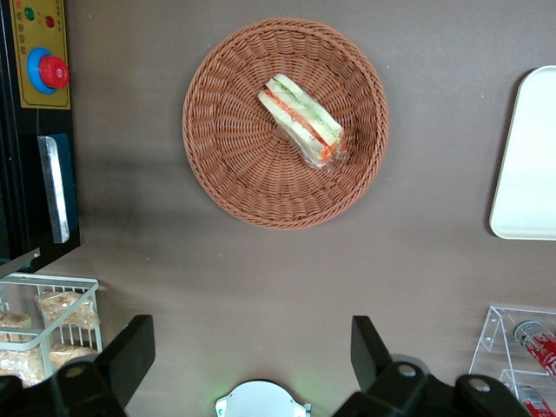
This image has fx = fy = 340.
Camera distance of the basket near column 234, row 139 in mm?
Around 527 millimeters.
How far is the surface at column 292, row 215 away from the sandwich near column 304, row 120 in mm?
Just about 159 millimeters.
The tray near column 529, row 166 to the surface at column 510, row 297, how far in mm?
Roughly 239 millimeters in a straight line.
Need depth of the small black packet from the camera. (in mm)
I can't see the small black packet here.
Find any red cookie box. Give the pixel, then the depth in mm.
The camera can't see the red cookie box from here.
